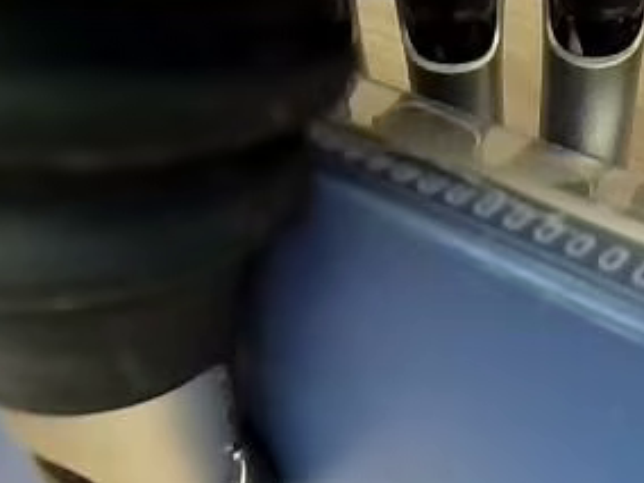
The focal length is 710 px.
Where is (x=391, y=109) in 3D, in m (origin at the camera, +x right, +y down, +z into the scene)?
(0.009, -0.016, 0.091)

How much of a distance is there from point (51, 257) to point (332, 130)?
0.111ft

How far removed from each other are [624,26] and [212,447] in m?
0.086

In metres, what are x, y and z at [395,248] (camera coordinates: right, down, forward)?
(0.008, 0.001, 0.077)

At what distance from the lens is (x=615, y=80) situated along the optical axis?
0.123 m

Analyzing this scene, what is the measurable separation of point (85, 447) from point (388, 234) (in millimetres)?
42

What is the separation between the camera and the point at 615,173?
0.081m

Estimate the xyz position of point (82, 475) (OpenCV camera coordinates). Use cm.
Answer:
(-2.8, 2.8, 8.6)

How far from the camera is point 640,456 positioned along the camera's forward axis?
0.069 meters

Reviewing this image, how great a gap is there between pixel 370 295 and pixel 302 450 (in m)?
0.032

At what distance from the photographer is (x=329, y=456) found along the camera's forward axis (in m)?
0.099

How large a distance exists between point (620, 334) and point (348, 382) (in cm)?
3.7

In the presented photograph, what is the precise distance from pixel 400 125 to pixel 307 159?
0.53 inches

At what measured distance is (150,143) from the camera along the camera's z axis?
6.3 cm

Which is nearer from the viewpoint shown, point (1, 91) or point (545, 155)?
point (1, 91)

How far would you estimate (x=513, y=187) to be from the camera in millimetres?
77

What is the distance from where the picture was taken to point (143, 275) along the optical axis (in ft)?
0.236

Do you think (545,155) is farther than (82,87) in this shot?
Yes

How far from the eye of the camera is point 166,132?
0.208ft

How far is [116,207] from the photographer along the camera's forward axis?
6.8 centimetres
